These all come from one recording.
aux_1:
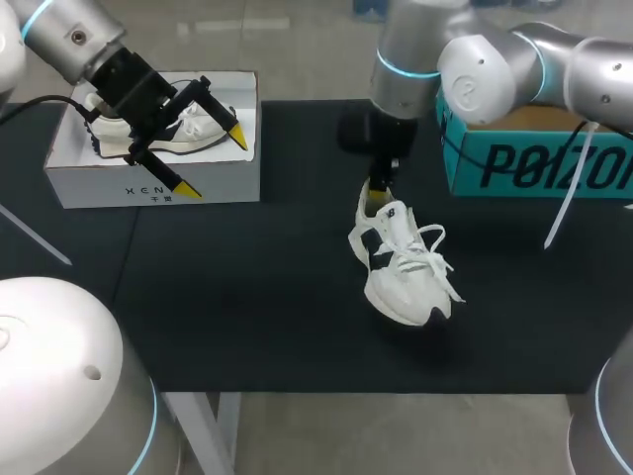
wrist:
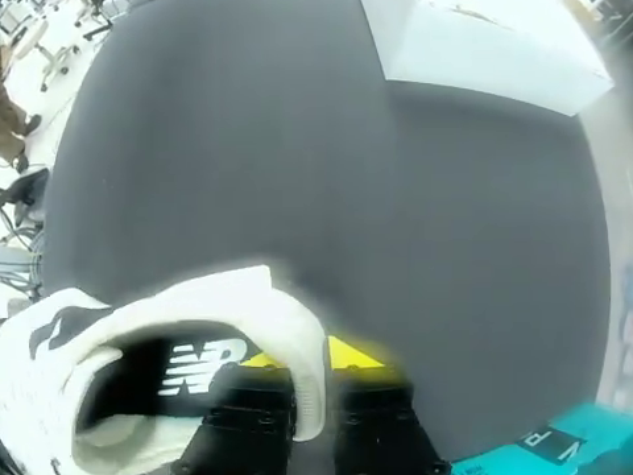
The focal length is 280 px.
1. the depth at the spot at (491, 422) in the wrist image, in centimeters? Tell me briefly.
Roughly 18.5 cm.
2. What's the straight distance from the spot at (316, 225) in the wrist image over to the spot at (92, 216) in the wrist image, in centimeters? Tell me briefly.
Roughly 22.0 cm.
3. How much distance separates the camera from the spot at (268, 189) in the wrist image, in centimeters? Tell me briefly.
Estimated at 21.2 cm.
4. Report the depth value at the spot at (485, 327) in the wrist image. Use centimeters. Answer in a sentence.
The camera is 19.8 cm from the spot at (485, 327) in the wrist image.
